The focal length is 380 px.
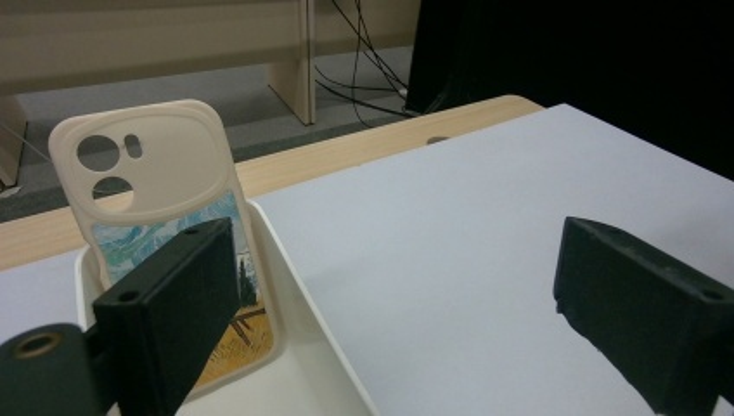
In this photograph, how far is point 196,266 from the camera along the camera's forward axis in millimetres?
75

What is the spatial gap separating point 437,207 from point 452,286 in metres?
0.103

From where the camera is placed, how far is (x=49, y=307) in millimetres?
276

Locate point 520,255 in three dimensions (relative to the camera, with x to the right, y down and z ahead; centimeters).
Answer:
(14.4, 4.4, 34.9)

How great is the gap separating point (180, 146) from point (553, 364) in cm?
28.5

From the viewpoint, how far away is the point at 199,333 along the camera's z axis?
0.077 meters

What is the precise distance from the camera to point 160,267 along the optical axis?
69 mm

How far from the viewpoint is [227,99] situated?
6.638ft

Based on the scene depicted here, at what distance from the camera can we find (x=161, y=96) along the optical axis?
2.016 meters

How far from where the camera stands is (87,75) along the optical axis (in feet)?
4.321

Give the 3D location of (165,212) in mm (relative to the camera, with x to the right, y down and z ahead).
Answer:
(-110, 2, 204)

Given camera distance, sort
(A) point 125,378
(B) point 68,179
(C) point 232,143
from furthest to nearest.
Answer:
(C) point 232,143
(B) point 68,179
(A) point 125,378

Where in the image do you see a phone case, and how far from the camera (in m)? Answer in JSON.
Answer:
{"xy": [163, 226], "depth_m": 0.205}

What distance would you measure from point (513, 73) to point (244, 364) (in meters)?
1.367

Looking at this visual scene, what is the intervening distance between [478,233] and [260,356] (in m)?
0.231

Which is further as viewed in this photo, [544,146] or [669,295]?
[544,146]

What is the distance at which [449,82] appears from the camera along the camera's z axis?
4.898ft

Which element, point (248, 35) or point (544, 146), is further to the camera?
point (248, 35)
